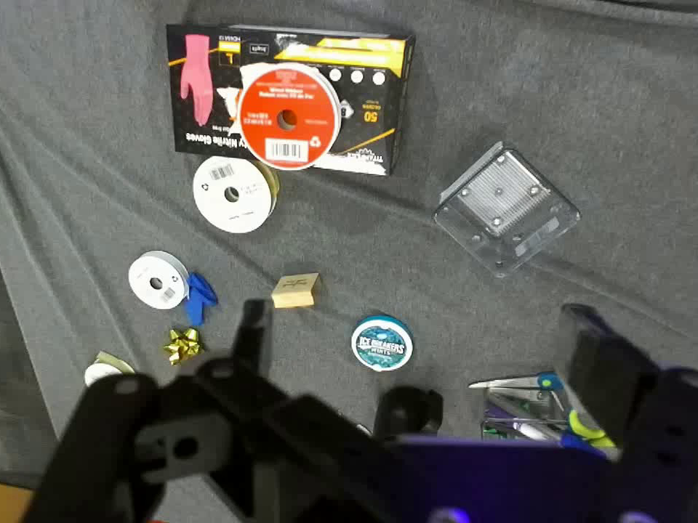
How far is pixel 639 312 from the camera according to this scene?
63.2 cm

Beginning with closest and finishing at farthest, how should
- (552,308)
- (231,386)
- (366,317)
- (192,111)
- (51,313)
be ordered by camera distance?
(231,386)
(192,111)
(552,308)
(366,317)
(51,313)

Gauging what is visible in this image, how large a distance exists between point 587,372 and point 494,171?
0.453m

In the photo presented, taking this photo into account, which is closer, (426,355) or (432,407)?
(432,407)

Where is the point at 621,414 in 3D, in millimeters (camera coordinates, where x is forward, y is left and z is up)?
(132, -65, -37)

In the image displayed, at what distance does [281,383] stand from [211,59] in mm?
458

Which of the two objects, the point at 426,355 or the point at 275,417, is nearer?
the point at 275,417

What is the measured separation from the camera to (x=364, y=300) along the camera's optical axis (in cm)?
69.2

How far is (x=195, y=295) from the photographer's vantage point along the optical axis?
0.725 metres

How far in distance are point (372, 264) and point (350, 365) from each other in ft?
0.529

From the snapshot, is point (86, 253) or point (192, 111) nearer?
point (192, 111)

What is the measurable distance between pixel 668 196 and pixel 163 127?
0.565m

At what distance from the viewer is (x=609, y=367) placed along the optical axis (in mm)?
136

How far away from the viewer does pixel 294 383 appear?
777 millimetres

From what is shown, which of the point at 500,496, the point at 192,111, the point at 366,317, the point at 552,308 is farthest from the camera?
the point at 366,317

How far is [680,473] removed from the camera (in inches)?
3.27

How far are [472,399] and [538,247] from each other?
25.3 cm

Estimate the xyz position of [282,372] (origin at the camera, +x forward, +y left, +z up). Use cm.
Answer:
(77.1, 9.7, -16.2)

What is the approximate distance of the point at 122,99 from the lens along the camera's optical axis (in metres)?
0.632

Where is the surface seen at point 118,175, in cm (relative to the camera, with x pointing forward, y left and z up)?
(67.8, 29.9, 11.2)

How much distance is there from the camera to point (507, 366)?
0.697 meters

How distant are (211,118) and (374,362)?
1.212ft

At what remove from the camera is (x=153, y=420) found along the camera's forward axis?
10.2cm
